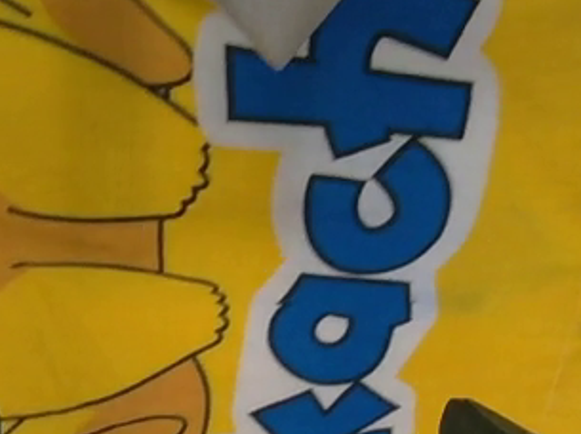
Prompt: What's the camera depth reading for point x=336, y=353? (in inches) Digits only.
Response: 10.0

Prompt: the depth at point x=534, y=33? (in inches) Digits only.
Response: 8.5

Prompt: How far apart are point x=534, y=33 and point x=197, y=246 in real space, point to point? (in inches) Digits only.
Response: 4.5

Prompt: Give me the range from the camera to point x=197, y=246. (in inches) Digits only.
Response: 9.1

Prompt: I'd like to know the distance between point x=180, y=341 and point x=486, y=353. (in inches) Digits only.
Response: 4.2

